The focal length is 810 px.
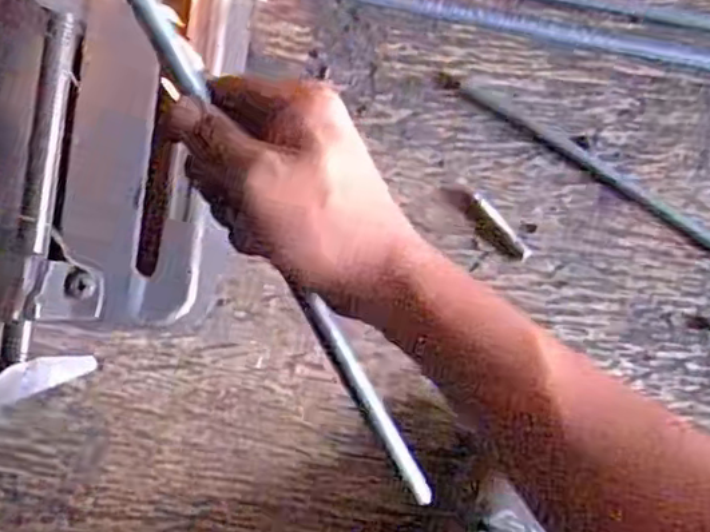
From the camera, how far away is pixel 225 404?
0.585 m

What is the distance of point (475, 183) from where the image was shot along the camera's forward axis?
59.8cm

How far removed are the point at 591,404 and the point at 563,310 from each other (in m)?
0.335

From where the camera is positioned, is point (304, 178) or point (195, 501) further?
point (195, 501)

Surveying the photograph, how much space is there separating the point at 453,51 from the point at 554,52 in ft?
0.252

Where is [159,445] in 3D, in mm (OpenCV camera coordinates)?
(-135, 125, 581)

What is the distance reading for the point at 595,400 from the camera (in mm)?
277

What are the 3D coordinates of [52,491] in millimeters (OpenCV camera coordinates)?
(-205, 153, 576)

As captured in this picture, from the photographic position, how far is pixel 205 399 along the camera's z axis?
1.916 feet

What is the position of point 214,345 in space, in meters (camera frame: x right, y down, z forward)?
(-0.098, 0.056, 0.584)

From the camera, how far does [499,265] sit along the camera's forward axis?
1.952 ft

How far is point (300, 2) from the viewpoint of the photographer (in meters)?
0.596

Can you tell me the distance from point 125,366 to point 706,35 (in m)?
0.510

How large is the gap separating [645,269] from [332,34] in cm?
29.5

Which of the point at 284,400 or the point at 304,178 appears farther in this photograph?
the point at 284,400

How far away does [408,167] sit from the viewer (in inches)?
23.56

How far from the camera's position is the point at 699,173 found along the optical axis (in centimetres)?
60.9

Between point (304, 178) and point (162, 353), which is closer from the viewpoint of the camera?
point (304, 178)

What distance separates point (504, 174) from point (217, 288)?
0.226 meters

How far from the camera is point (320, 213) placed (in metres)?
0.308

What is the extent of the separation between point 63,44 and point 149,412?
0.825 ft
